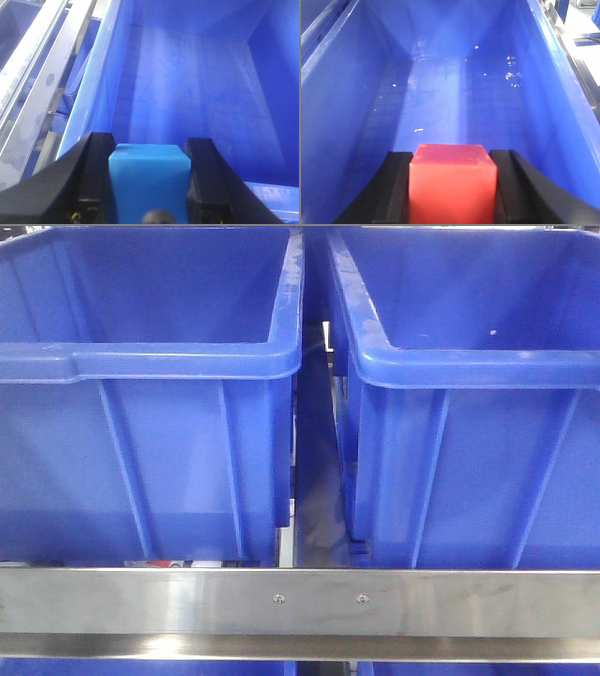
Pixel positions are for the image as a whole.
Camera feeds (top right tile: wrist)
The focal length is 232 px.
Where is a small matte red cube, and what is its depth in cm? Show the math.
Location: (452, 187)
Edges: (408, 184), (496, 184)
Span in the image = 496 - 408 = 88 px
Physical span: about 3.4 cm
Depth = focal length * physical span / span in the image = 232 * 3.4 / 88 = 9.0 cm
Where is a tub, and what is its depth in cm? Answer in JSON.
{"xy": [343, 93], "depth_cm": 39.1}
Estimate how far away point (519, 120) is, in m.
0.431
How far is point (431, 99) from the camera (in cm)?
49.2
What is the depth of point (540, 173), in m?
0.089
